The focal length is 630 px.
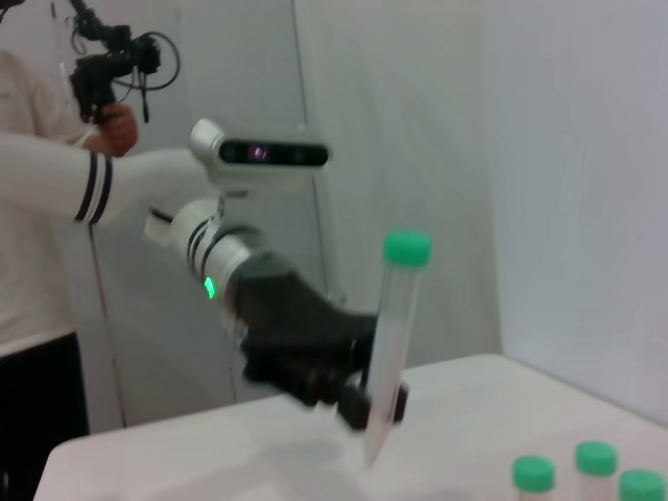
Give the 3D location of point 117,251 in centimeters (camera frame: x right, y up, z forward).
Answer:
(-76.1, 0.4, 216.2)

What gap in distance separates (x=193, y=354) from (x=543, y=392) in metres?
1.658

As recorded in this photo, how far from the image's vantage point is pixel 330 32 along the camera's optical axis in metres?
1.956

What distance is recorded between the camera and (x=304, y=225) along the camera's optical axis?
2299mm

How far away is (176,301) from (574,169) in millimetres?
1715

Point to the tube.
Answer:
(391,333)

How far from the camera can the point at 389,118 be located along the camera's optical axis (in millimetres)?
1581

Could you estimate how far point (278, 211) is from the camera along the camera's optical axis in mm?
2275

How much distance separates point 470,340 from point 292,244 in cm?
109.5

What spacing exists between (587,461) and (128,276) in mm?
2023

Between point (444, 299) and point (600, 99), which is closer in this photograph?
point (600, 99)

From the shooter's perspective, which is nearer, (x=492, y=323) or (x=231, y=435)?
(x=231, y=435)

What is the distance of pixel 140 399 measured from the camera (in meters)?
2.218

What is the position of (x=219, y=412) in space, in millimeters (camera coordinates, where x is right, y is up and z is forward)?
(-156, -206, 815)

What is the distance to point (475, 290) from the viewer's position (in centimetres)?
127.7

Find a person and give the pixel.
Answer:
(42, 262)

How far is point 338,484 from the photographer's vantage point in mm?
604

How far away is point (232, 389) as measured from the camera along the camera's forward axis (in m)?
2.293

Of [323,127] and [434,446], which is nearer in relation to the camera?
[434,446]
